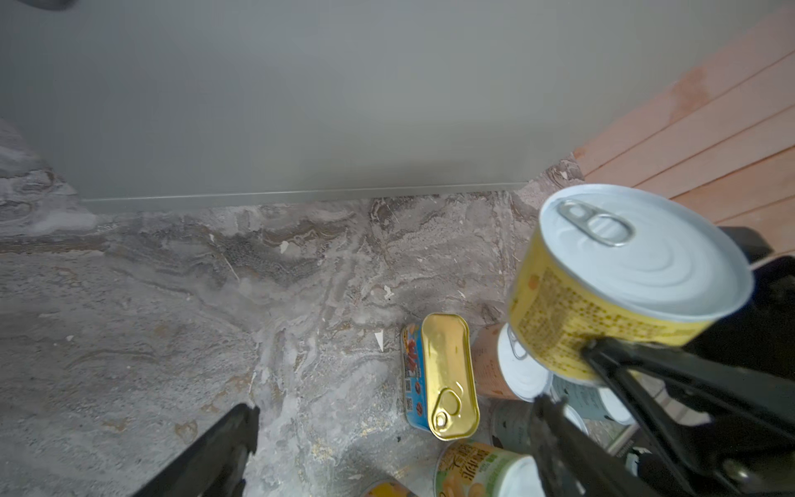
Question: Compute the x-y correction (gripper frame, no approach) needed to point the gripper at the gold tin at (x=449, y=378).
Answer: Move the gripper 5.7 centimeters to the right and 12.0 centimeters down.

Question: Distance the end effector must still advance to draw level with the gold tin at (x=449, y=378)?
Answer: Around 12.0 centimeters forward.

